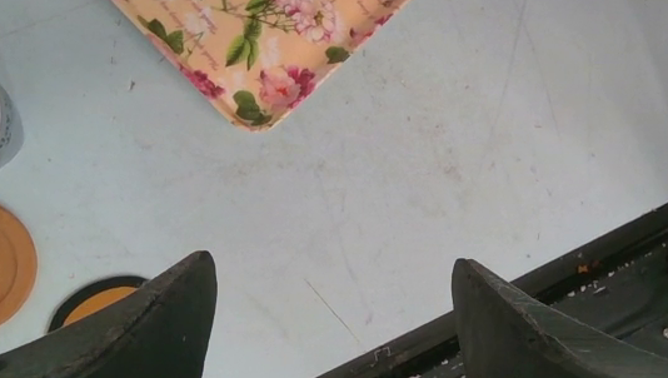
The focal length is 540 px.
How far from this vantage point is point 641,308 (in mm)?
489

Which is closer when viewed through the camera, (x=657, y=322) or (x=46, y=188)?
(x=46, y=188)

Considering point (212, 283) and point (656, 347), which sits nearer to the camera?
point (212, 283)

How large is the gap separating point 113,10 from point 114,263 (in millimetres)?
175

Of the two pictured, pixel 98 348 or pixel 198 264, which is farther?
pixel 198 264

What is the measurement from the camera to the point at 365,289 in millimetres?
419

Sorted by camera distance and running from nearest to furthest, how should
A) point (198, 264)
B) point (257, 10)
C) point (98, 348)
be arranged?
point (98, 348) → point (198, 264) → point (257, 10)

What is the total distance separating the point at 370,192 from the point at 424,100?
0.088 metres

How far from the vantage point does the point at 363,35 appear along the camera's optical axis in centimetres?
41.9

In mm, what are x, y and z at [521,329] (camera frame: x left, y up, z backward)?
(-33, -25, -94)

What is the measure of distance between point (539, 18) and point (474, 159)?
143 mm

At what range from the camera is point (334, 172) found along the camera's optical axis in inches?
16.38

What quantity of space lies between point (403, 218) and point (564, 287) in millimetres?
168

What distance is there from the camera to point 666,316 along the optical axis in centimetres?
49.6

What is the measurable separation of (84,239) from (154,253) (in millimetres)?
46

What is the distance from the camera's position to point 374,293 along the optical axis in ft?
1.383

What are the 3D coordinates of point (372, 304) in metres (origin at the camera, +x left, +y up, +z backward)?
(-0.030, -0.091, -0.420)

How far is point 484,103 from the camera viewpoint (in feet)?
1.498

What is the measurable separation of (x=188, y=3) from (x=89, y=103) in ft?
0.324

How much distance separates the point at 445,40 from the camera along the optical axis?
0.448m

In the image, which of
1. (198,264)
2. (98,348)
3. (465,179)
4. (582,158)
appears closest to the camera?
(98,348)

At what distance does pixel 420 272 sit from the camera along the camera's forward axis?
0.433 m

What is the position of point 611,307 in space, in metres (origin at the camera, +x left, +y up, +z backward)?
(-0.252, -0.108, -0.481)
